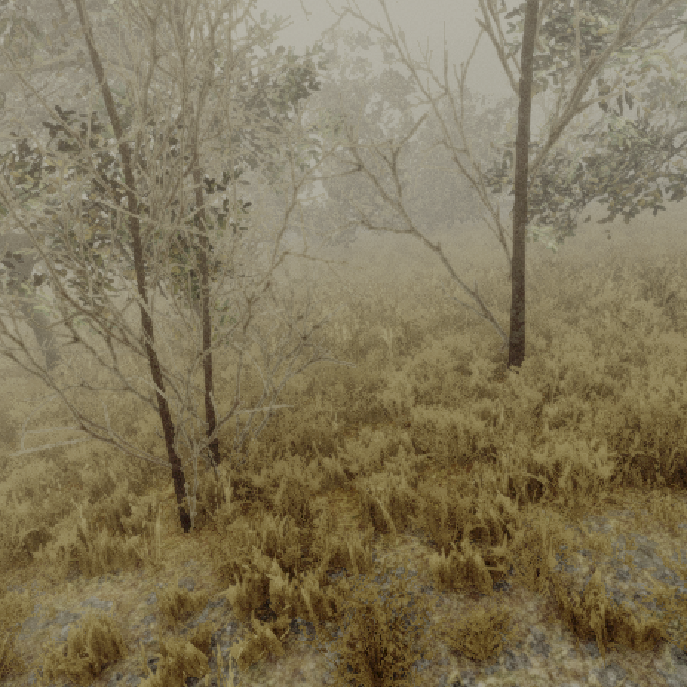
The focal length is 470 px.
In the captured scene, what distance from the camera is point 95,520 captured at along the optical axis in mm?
4611

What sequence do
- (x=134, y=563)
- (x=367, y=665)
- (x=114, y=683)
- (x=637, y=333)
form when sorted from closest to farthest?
(x=367, y=665) < (x=114, y=683) < (x=134, y=563) < (x=637, y=333)

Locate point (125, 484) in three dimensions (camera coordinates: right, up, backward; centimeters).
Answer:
(-220, -141, -490)

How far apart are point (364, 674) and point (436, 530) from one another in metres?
1.25

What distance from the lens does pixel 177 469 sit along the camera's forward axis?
4.51 metres

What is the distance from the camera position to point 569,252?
13.3m

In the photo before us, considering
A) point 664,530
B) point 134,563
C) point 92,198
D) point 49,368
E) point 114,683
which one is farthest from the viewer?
point 49,368

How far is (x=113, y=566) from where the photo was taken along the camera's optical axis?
4098 millimetres

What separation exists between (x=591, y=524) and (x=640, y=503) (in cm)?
57

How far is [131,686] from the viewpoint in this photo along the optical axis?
9.86 ft

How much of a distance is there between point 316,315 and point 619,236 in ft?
32.2

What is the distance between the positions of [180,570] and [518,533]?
2.67 metres

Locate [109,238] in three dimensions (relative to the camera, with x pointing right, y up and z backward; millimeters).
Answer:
(-3458, 1572, -7021)

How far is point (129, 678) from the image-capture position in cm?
305

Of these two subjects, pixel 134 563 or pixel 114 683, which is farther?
pixel 134 563

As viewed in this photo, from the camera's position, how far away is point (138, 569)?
160 inches

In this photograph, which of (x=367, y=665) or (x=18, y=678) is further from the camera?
(x=18, y=678)

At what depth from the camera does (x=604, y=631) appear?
108 inches

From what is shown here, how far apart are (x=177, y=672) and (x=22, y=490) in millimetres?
3112

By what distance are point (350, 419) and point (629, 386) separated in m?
3.37

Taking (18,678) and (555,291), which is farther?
(555,291)

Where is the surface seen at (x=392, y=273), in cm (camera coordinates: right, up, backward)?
(128, 184, -1227)
